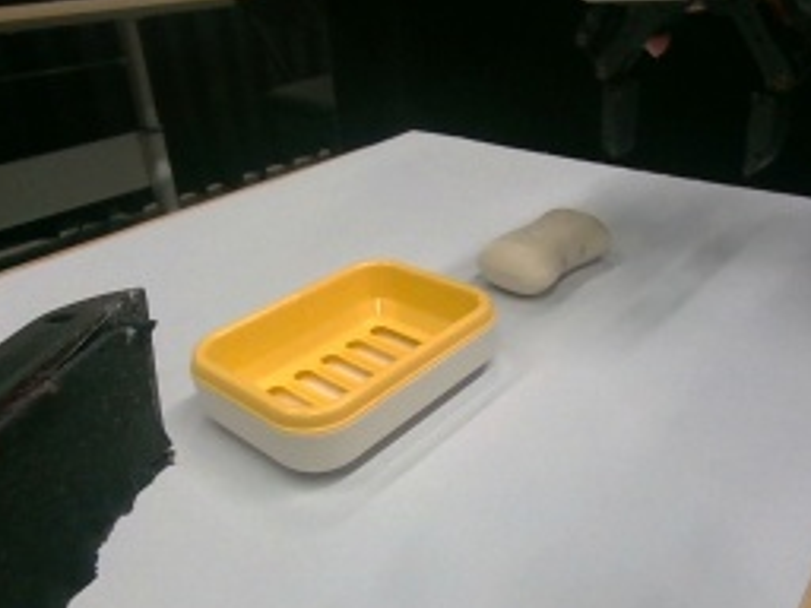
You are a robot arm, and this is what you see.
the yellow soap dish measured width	135 millimetres
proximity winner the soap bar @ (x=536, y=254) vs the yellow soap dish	The yellow soap dish
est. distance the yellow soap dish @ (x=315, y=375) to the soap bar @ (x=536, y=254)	149 millimetres
